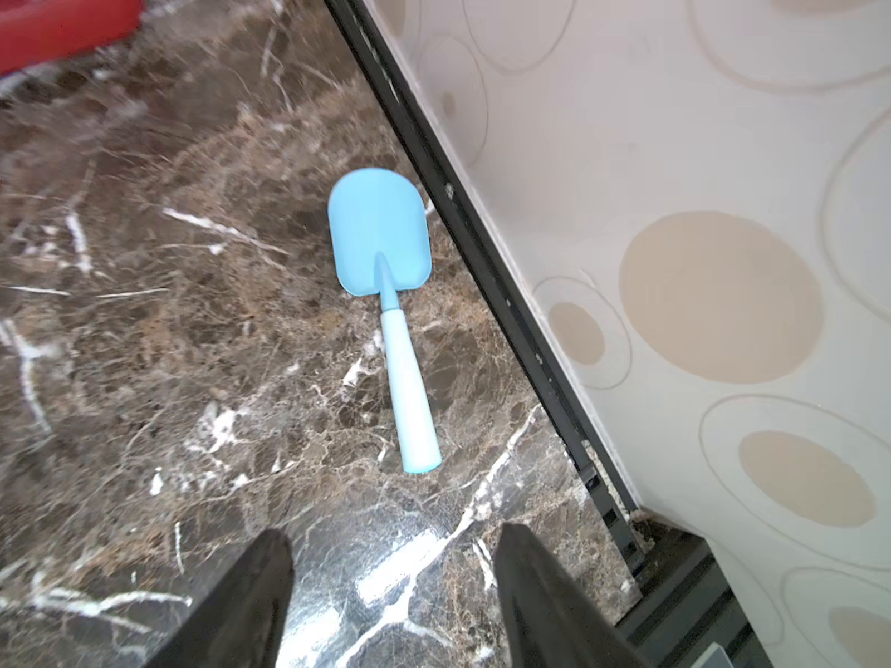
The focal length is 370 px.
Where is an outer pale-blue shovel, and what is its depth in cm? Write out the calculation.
Pixel: (380, 235)
Edge pixels: (369, 168), (415, 473)
Size in the image = sqrt((415 - 369)**2 + (473 - 168)**2) = 308 px
Actual size ~ 19.9 cm
Distance = focal length * actual size / size in the image = 370 * 19.9 / 308 = 23.9 cm
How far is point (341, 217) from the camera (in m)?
0.261
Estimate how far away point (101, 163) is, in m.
0.251
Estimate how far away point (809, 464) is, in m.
0.215
